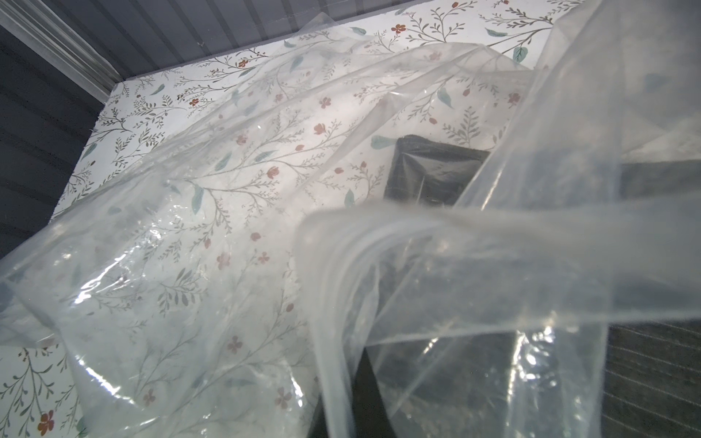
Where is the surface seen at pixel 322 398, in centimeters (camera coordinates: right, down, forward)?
(-0.8, 4.5, 6.5)

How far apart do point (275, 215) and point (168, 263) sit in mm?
128

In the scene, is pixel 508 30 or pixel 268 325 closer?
pixel 268 325

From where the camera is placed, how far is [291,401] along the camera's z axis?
0.194m

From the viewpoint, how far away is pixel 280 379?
20.2cm

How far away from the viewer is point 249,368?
0.210 metres

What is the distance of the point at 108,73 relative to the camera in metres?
0.443

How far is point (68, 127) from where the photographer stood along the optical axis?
42.0 cm

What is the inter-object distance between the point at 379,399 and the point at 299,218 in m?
0.204

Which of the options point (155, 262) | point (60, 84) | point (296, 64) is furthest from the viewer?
point (60, 84)

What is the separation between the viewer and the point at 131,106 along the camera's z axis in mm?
400

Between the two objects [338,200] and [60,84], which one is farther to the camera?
[60,84]

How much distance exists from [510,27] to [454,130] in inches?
6.16

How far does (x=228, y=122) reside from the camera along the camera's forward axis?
33.5cm

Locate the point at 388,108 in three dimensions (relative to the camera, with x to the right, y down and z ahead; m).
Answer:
(0.044, -0.119, 0.283)

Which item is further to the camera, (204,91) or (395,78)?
(204,91)

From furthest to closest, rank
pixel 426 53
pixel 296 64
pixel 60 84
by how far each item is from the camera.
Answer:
pixel 60 84 → pixel 296 64 → pixel 426 53

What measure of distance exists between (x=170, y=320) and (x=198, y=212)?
0.363 feet

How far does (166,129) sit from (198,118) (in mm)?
52

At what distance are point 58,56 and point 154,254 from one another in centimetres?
39.1

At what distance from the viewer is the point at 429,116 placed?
269 millimetres

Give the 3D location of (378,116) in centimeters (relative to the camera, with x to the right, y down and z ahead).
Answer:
(3.3, -10.9, 28.2)

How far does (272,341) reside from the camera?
0.215m
